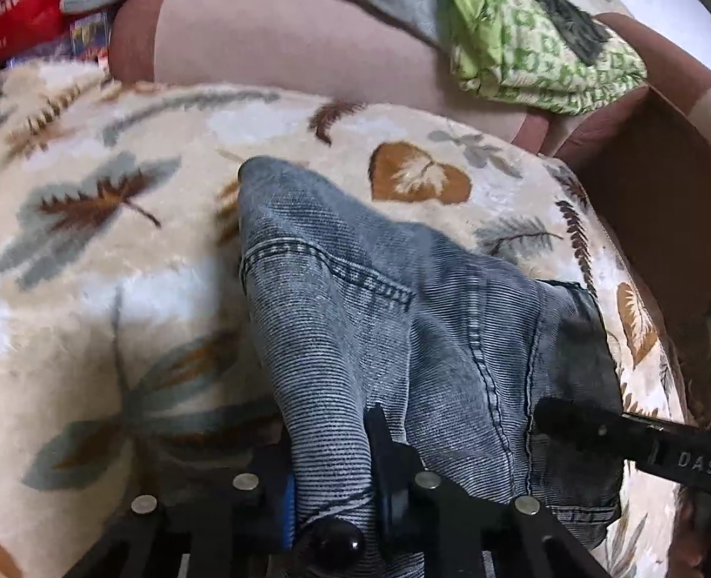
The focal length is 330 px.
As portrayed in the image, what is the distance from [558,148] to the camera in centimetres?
57.7

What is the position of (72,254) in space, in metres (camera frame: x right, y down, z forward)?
(-0.181, -0.030, 0.156)

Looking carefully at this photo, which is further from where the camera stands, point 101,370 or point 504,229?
point 504,229

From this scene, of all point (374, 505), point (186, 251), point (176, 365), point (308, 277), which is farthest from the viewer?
point (186, 251)

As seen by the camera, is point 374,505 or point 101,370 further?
point 101,370

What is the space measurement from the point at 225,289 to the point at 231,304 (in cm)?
1.1

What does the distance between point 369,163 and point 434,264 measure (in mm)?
188

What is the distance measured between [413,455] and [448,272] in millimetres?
106

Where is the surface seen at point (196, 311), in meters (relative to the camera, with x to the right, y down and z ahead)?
(-0.086, 0.010, 0.165)

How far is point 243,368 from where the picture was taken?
0.159m

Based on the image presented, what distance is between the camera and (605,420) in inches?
4.69

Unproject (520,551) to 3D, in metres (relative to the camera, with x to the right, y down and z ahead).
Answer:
(0.037, 0.054, 0.048)

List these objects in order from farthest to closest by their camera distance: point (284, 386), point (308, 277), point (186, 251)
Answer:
1. point (186, 251)
2. point (308, 277)
3. point (284, 386)

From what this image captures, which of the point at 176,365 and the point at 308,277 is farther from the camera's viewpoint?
the point at 176,365

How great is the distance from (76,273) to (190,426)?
0.121 metres

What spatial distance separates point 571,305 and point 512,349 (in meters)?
0.061

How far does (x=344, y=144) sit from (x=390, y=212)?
10.7 centimetres

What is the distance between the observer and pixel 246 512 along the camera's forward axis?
0.202ft

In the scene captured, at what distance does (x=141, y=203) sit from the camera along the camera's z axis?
7.72 inches

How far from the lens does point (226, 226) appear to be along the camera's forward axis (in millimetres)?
212

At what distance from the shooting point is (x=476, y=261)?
18.0 cm

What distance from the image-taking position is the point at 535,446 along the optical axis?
14.5 cm

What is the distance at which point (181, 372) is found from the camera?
144 mm
